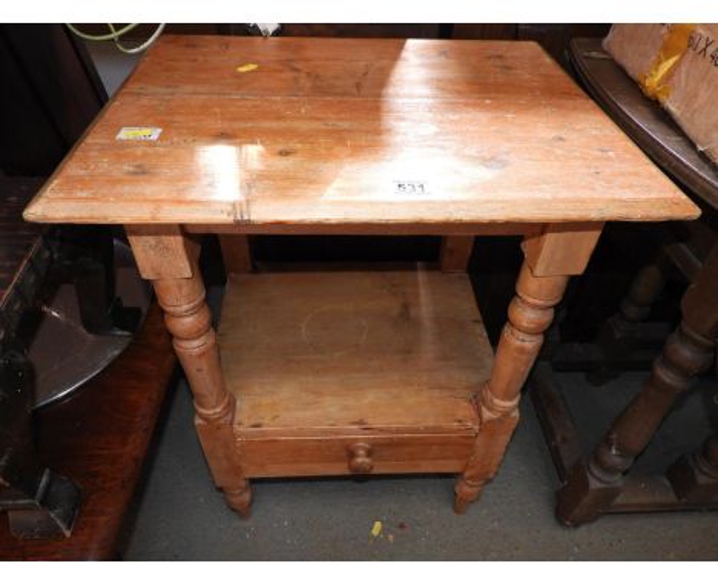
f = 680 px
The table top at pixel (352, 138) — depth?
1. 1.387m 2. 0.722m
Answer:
2
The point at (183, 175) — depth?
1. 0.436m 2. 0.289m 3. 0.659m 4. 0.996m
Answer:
3
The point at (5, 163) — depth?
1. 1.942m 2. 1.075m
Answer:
2
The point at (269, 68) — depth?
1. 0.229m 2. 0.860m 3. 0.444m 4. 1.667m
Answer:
2
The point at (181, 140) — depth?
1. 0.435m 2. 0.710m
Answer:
2
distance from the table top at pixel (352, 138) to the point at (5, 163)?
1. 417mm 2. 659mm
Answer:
2
